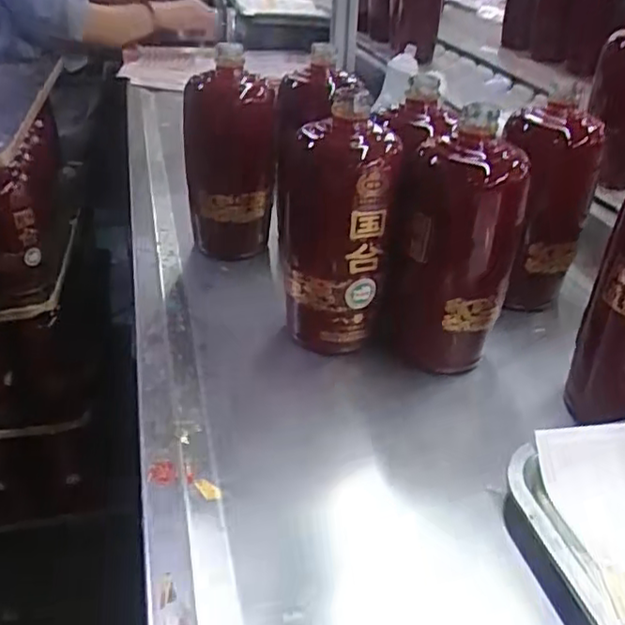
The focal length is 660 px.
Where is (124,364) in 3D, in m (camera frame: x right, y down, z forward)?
(-0.301, 0.083, 1.053)

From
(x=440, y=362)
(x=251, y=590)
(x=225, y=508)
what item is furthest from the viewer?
(x=440, y=362)

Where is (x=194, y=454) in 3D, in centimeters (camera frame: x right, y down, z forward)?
(-7.4, 8.9, 41.5)

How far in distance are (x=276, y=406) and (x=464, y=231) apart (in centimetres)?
18.0

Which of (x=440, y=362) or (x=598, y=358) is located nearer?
(x=598, y=358)

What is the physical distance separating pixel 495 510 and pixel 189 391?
8.61 inches

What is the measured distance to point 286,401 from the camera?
47.0 centimetres

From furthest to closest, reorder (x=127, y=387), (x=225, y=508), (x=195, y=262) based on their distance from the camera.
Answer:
(x=127, y=387)
(x=195, y=262)
(x=225, y=508)

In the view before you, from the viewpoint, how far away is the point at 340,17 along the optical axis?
1.297m

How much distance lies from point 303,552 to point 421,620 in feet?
0.233

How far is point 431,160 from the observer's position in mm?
451

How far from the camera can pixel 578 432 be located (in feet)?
1.355

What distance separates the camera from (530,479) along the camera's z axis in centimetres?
39.4

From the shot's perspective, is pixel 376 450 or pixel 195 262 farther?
pixel 195 262

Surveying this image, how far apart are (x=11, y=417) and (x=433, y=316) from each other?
81.3 centimetres

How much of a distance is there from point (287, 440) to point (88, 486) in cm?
81.4

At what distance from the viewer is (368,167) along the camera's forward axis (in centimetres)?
45.1

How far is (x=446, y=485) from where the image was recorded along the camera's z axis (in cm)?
40.6

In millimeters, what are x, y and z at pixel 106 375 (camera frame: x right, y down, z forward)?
(-331, 102, 1058)

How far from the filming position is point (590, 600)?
32.9cm

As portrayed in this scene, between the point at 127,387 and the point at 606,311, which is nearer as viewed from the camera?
the point at 606,311

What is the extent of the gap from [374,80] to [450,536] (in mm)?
1023

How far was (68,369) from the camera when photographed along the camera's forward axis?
104.9 centimetres
